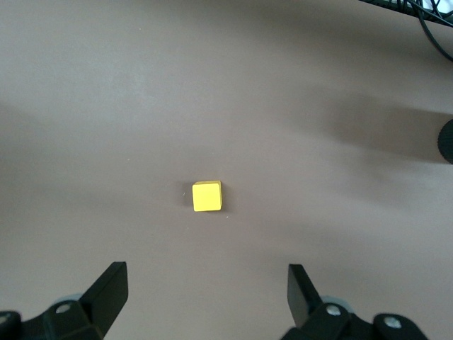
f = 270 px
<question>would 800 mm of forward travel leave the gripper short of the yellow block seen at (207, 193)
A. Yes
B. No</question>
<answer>B</answer>
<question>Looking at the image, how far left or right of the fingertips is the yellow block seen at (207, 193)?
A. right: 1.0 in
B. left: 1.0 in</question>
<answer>B</answer>
